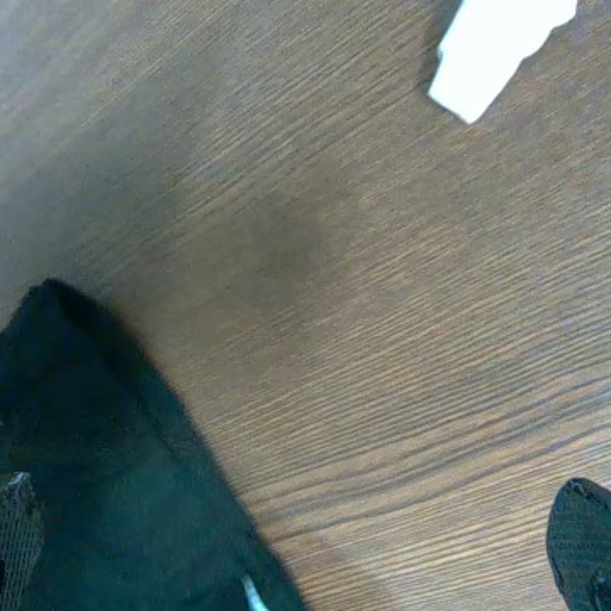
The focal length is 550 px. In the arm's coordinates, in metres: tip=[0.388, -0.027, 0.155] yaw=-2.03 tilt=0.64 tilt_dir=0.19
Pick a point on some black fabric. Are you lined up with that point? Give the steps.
Black fabric: pixel (58, 409)
Spot straight below the gripper: (450, 406)
Gap right in the picture ≈ -0.242 m
Gap up in the picture ≈ -0.016 m
Picture right, in the arm's axes = (cos(yaw), sin(yaw)) = (cos(-2.03), sin(-2.03)) = (-0.443, -0.896)
Picture up, in the arm's axes = (-sin(yaw), cos(yaw)) = (0.896, -0.443)
Move = gap right × picture right + gap up × picture up = -0.242 × (-0.443, -0.896) + (-0.016) × (0.896, -0.443) = (0.093, 0.224) m
Target = tip + move = (0.388, -0.027) + (0.093, 0.224) = (0.481, 0.197) m
Length of the move = √(0.093² + 0.224²) = 0.243 m
Lined up (within 0.02 m)? 0.243 ≥ 0.02, so no
